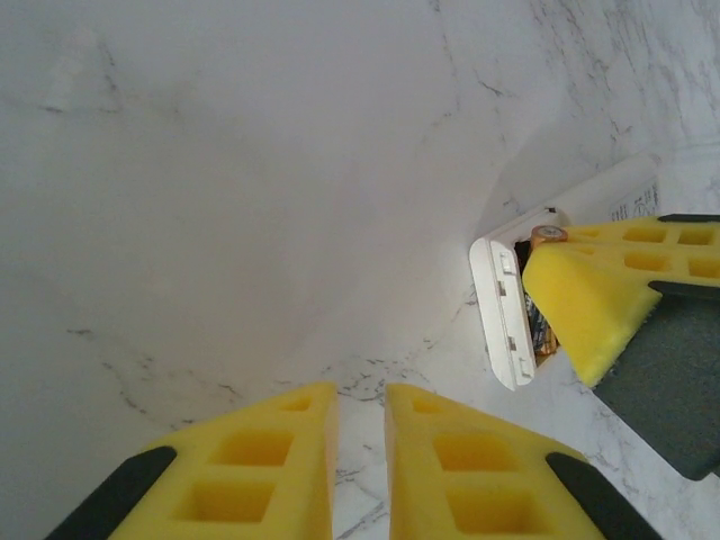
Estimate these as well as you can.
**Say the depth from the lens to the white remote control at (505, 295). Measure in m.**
approx. 0.144 metres

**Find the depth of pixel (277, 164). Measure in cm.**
approx. 10.1 centimetres

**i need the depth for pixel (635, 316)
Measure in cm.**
approx. 10.4 centimetres

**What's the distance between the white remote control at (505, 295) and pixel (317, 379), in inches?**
approx. 2.8 inches

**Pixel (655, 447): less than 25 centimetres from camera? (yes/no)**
yes

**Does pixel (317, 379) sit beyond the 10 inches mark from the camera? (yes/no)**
no

